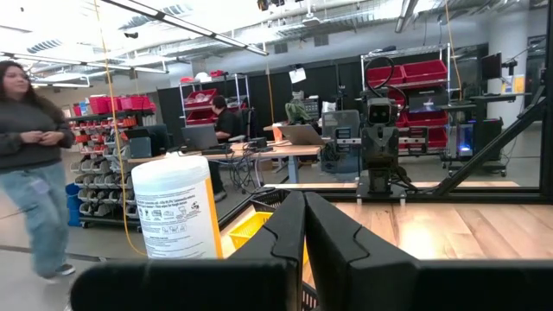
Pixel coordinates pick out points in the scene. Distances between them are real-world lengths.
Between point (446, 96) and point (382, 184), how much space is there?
139.44 inches

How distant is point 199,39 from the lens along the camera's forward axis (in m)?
4.80

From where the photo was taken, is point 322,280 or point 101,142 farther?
point 101,142

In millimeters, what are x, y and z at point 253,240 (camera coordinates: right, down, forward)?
(-6, 20, 68)

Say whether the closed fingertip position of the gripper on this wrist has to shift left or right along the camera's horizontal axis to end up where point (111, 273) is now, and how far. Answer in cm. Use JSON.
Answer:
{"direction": "left", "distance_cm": 3.1}

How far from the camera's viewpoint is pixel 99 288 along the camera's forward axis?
35 mm

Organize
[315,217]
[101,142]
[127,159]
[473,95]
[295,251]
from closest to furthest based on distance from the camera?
[295,251], [315,217], [127,159], [101,142], [473,95]

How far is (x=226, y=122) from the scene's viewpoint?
3.02 meters

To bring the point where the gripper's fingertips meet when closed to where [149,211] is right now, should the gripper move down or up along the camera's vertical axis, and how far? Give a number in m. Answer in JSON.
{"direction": "down", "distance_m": 0.052}

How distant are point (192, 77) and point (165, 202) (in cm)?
501.4

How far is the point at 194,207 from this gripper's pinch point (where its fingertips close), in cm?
30.4

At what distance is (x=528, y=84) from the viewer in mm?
3393

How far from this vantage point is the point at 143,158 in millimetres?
2619

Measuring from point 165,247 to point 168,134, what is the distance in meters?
2.56

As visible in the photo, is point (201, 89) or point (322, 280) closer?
point (322, 280)

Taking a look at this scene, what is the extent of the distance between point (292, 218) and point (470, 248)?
21.11 inches

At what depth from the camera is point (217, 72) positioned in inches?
187.24

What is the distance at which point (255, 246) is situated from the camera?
2.54 inches

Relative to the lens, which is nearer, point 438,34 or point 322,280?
point 322,280

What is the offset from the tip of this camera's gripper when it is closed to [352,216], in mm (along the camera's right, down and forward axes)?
(166, 119, 553)

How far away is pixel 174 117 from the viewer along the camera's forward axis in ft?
15.67

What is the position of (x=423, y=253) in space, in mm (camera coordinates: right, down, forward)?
(251, 165, 481)

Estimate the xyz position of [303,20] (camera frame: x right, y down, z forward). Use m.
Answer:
(0.405, -2.243, 4.532)

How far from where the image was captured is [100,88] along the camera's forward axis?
488.9cm

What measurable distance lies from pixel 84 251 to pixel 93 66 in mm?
3578

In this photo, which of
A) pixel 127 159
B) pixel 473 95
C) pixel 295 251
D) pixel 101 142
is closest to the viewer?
pixel 295 251

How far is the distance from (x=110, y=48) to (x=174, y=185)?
17.400 ft
